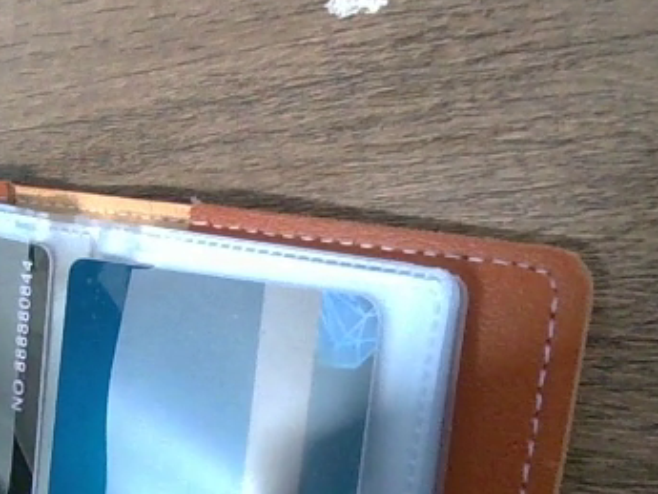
### Estimate the camera's range to point 420,443. (in cm)
9.2 centimeters

### Give me the range from the camera to point 401,201. (in cm)
10.4 centimeters

### Tell me if point 597,466 is beyond 7 centimeters from the camera. Write 1 for yes and 0 for no.
1

